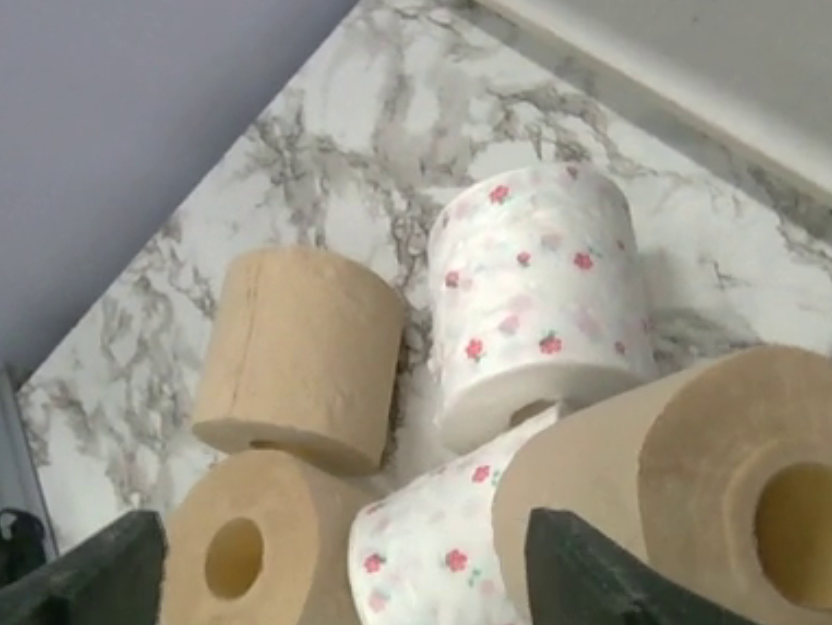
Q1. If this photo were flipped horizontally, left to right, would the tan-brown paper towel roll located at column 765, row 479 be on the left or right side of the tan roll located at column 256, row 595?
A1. Left

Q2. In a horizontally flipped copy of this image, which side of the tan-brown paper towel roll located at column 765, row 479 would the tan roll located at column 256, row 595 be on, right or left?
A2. Right

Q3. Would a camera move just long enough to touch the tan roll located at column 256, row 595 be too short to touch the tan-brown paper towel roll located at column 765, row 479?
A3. No

